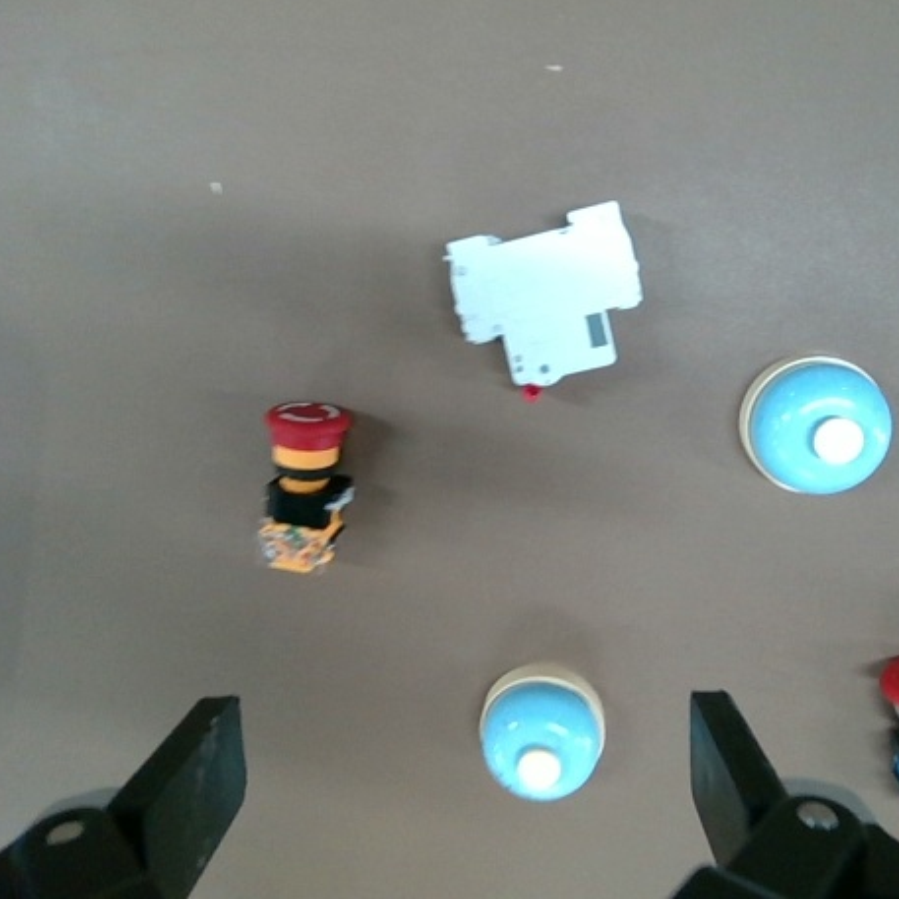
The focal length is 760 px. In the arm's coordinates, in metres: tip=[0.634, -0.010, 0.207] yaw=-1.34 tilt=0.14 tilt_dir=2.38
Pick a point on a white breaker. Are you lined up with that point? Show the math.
White breaker: pixel (547, 313)
Going straight down, the gripper lands at: (539, 470)
Error right in the picture ~ 0.007 m
Error up in the picture ~ 0.077 m
Picture right, in the arm's axes = (cos(yaw), sin(yaw)) = (cos(-1.34), sin(-1.34)) = (0.229, -0.973)
Picture up, in the arm's axes = (-sin(yaw), cos(yaw)) = (0.973, 0.229)
Move = error right * picture right + error up * picture up = 0.007 * (0.229, -0.973) + 0.077 * (0.973, 0.229) = (0.077, 0.011) m
Goal = tip + move = (0.634, -0.010) + (0.077, 0.011) = (0.711, 0.001) m
Length of the move = sqrt(0.077**2 + 0.011**2) = 0.078 m
Lined up (within 0.02 m)? 0.078 >= 0.02, so no
